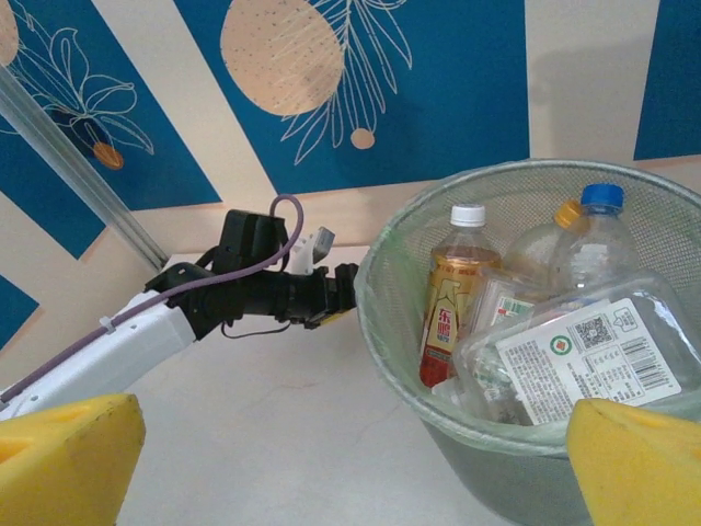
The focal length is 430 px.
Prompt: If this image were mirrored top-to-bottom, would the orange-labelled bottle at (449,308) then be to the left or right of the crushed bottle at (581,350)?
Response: Left.

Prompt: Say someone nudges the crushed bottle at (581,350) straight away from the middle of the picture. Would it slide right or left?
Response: Right.

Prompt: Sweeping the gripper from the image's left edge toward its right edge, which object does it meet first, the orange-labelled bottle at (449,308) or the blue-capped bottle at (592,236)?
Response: The orange-labelled bottle.

